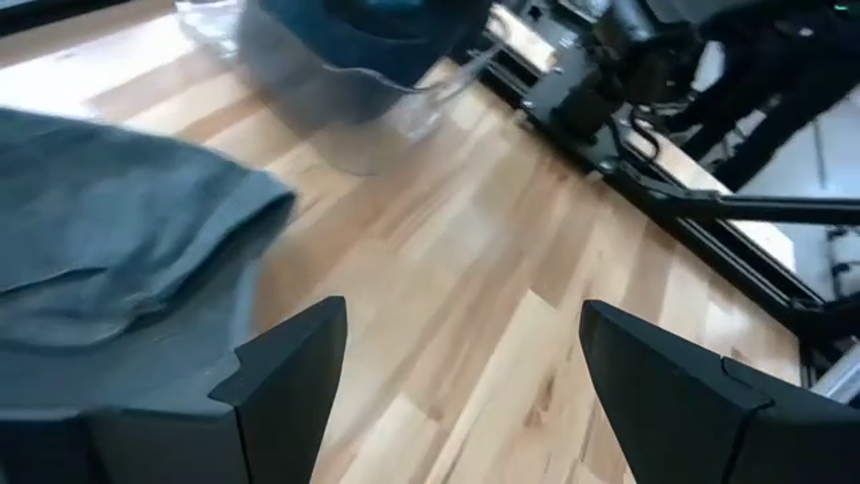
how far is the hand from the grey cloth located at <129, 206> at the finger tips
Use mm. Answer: 257 mm
